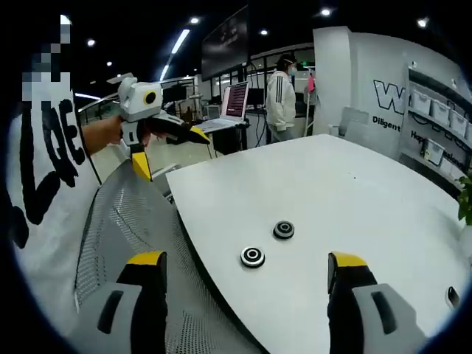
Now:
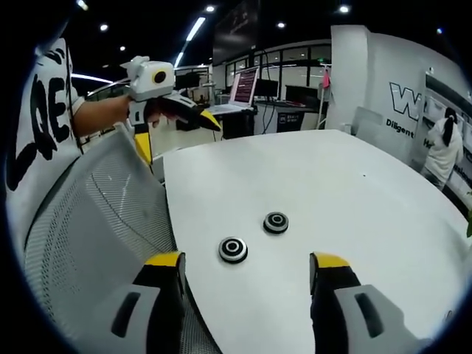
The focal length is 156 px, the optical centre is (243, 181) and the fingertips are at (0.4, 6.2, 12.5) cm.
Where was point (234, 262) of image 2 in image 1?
[255, 267]
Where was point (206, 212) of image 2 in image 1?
[221, 225]
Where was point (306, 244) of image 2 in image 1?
[316, 246]
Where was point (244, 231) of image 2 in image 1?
[258, 240]
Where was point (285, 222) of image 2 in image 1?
[292, 228]
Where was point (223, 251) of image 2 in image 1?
[245, 259]
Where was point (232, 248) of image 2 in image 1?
[252, 256]
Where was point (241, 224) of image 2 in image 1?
[254, 234]
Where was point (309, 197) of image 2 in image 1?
[309, 204]
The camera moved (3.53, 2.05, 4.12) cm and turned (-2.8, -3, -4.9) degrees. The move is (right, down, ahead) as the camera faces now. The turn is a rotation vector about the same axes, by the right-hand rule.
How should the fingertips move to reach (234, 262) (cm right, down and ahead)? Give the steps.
In image 1: (255, 267)
Lens distortion: too large to triangulate
Depth by eye ~ 20.6 cm
Right of the camera ~ -1.4 cm
Down from the camera ~ 11.8 cm
From the fingertips = (right, down, depth) - fingertips = (-1.4, 11.8, 20.6) - (0.4, 6.2, 12.5) = (-1.8, 5.6, 8.1) cm
Between the fingers? no
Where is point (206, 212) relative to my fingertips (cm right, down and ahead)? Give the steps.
In image 1: (221, 225)
Lens distortion: small
Corrected for the turn = (221, 225) rotated by (2.8, 3, 4.9) degrees = (226, 215)
Disparity in x = 226 - 206 = 20 px
Pixels from centre = 226 - 243 = -17 px
Depth = (focal length * move right - pixels from centre * move ahead) / disparity = (156 * 3.53 - (-17) * 4.12) / 20 = (550.68 - (-70.04)) / 20 = 620.72 / 20 = 31.0 cm
Right of the camera ~ -7.6 cm
Down from the camera ~ 6.3 cm
From the fingertips = (right, down, depth) - fingertips = (-7.6, 6.3, 31.0) - (0.4, 6.2, 12.5) = (-8.0, 0.1, 18.5) cm
Between the fingers? no
